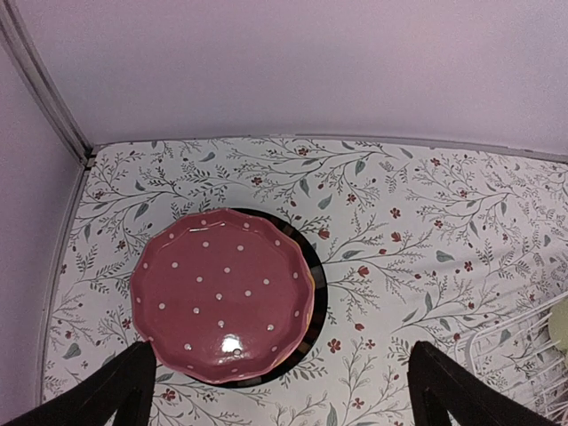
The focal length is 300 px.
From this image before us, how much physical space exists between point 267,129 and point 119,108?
0.253 meters

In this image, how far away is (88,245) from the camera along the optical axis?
385 mm

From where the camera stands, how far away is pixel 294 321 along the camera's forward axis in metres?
0.304

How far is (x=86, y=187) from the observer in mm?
433

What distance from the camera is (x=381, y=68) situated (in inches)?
15.37

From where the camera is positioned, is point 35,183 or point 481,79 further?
point 481,79

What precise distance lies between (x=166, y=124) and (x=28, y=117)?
240 millimetres

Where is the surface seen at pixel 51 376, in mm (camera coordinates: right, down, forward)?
(-317, 225, 287)

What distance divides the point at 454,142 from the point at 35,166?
2.446ft

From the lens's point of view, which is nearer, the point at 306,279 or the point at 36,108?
the point at 306,279

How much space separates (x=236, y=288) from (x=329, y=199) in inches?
7.70

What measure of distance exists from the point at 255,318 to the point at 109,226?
0.872ft

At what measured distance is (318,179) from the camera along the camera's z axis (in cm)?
45.5

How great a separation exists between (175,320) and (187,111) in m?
0.320

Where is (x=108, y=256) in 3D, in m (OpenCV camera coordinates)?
(-0.248, 0.063, 0.379)

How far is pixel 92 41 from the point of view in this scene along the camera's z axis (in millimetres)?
314

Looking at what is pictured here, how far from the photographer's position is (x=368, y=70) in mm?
396

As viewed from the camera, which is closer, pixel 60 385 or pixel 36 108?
pixel 60 385

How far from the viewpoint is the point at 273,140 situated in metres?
0.489

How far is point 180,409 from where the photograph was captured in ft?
0.956

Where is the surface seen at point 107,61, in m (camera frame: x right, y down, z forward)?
(-0.255, -0.217, 0.348)
